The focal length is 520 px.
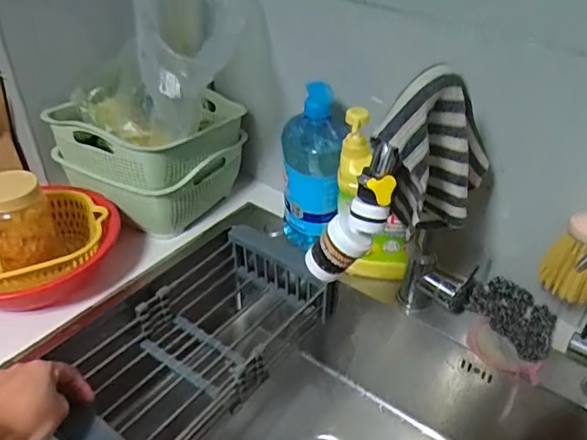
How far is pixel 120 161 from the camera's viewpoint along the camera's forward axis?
0.737 meters

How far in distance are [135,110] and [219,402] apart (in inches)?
15.40

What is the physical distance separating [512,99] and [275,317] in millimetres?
463

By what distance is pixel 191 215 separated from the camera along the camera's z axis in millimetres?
800

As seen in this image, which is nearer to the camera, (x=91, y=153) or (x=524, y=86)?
(x=524, y=86)

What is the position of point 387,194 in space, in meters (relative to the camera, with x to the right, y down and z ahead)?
(0.077, -0.021, 0.421)

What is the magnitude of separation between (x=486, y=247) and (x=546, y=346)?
0.152 m

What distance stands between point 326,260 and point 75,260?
36.9 cm

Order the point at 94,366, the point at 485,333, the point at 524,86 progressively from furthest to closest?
the point at 94,366, the point at 485,333, the point at 524,86

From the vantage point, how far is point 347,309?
0.774 meters

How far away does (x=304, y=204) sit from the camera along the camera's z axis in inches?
29.53

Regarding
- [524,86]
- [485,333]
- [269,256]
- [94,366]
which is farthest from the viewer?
[269,256]

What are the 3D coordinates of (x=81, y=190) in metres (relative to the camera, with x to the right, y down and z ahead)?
(-0.314, -0.044, 0.794)

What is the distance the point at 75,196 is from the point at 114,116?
0.431ft

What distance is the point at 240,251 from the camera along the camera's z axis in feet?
2.750

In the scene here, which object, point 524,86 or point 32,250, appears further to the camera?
point 32,250

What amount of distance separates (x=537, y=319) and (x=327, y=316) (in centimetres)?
28.6

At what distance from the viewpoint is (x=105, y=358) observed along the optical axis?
71.7 cm

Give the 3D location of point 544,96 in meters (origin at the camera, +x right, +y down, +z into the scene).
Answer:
(0.289, -0.142, 0.579)

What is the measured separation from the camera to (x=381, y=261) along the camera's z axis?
702 millimetres

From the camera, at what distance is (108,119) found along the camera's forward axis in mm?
788

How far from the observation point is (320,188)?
2.355 ft

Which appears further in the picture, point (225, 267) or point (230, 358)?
point (225, 267)
